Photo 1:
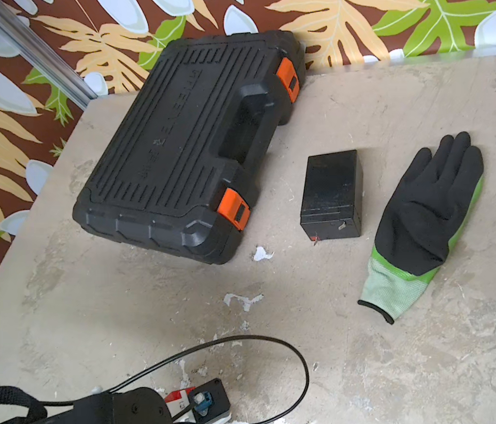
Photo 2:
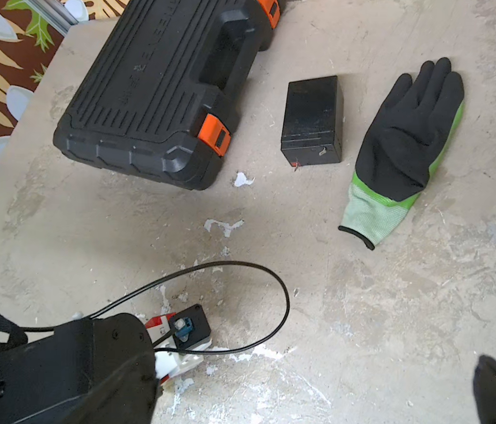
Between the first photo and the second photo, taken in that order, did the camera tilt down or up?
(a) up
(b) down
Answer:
b
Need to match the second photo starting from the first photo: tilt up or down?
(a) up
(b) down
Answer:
b
